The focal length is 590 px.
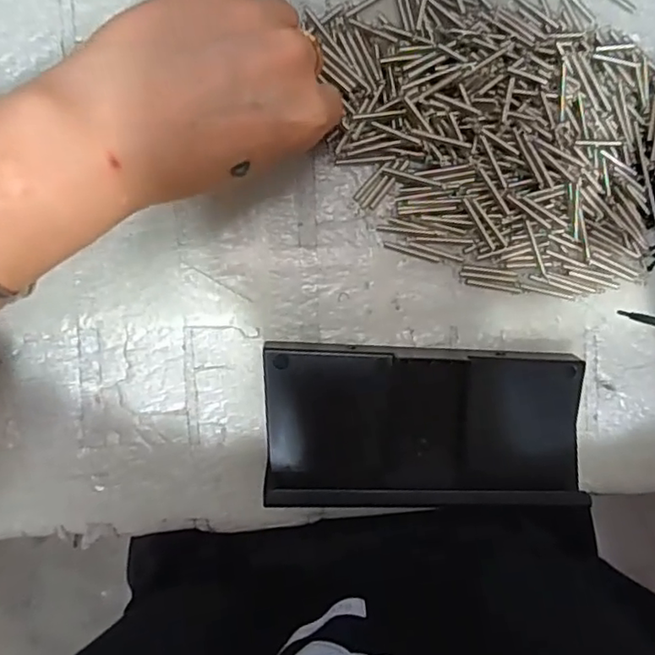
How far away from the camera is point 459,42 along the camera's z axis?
0.987ft

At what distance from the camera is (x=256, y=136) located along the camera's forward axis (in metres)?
0.229

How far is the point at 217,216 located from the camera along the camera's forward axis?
308mm

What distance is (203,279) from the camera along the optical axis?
1.009 feet

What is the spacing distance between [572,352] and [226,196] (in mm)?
205

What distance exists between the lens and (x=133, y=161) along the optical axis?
0.207 metres

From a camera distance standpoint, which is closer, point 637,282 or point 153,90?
point 153,90

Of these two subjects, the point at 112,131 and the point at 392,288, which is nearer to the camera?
the point at 112,131

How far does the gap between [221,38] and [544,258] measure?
195mm

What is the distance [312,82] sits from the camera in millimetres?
231

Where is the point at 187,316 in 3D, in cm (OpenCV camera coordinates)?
(-7.1, -0.4, 30.9)

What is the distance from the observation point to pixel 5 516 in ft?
0.995

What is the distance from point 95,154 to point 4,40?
0.150 metres

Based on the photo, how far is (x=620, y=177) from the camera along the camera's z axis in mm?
312

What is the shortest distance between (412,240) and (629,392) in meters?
0.151

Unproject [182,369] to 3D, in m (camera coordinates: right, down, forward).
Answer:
(-0.074, 0.023, 0.310)

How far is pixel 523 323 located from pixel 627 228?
0.076m

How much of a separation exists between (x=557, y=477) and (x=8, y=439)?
0.283 m

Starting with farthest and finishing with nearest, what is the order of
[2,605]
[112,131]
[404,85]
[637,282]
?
[2,605] → [637,282] → [404,85] → [112,131]

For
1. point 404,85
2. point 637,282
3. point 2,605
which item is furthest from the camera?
point 2,605

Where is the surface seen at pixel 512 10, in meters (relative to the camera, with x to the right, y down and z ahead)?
(0.097, -0.165, 0.316)

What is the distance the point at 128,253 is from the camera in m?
0.306
